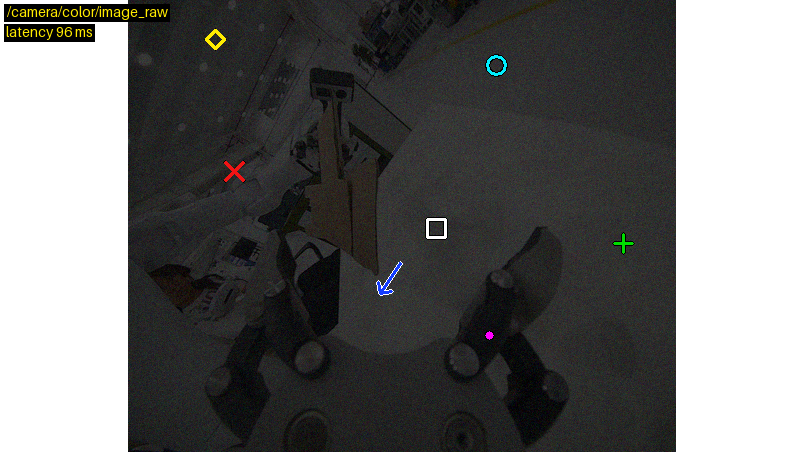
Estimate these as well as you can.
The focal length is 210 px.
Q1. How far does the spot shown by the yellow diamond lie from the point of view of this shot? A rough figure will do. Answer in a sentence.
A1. The spot shown by the yellow diamond sits about 140 inches away.

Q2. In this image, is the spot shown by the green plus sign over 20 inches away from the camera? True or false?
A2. False.

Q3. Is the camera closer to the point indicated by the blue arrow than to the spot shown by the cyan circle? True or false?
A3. True.

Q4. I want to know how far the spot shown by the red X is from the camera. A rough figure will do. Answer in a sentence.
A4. The spot shown by the red X sits about 204 inches away.

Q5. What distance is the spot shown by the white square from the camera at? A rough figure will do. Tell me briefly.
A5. Roughly 15 inches from the viewpoint.

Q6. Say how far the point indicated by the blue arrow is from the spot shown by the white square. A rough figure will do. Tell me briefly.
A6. Roughly 7 inches in a straight line.

